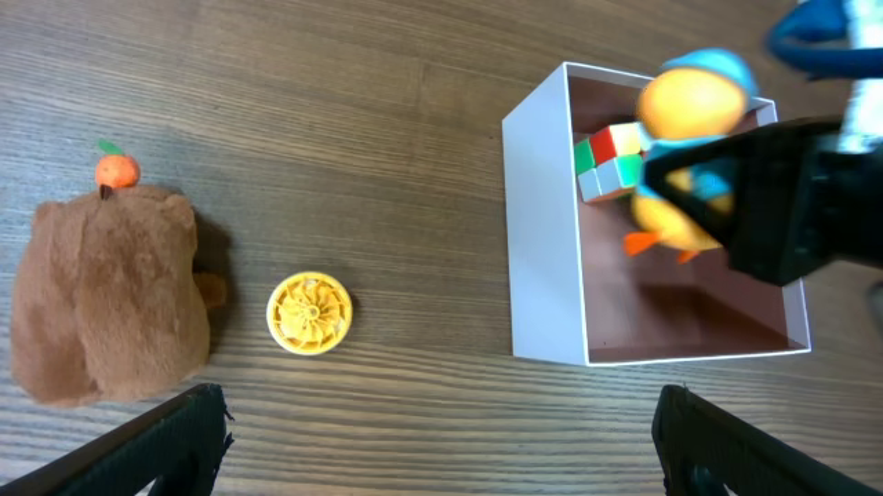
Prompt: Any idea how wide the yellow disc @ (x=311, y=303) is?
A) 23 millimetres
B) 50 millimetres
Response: B

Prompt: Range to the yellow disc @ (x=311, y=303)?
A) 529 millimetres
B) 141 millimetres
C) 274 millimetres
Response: C

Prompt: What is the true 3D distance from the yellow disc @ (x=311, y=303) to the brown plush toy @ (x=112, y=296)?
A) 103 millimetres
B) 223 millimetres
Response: A

